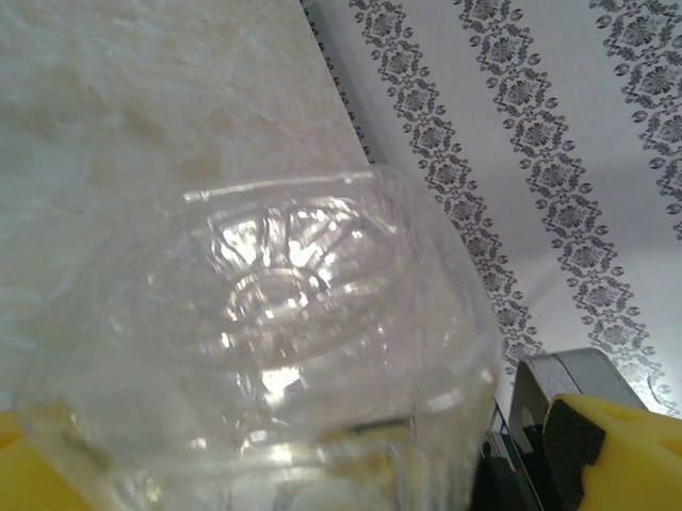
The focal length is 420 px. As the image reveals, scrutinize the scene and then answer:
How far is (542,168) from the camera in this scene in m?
0.559

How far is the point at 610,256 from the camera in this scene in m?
0.547

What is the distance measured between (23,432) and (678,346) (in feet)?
2.260

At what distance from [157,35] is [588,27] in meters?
0.480

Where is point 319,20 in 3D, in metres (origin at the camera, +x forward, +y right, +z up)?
(0.653, -0.023, 0.374)

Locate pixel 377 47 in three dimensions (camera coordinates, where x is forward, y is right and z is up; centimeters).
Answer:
(62.2, 6.5, 31.6)

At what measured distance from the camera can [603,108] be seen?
19.90 inches

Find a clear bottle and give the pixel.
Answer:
[289,320]

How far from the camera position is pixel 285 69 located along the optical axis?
1.640 ft

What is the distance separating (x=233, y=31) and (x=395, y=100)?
0.275 metres

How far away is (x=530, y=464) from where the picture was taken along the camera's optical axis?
0.528 feet

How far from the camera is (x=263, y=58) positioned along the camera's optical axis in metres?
0.473

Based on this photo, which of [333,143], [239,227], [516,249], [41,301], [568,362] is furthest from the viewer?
[516,249]

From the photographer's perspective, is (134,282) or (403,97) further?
(403,97)

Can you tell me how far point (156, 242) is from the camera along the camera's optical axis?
11.85 inches

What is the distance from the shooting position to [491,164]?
1.936 feet

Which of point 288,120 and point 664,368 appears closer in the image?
point 288,120

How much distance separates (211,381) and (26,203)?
156mm
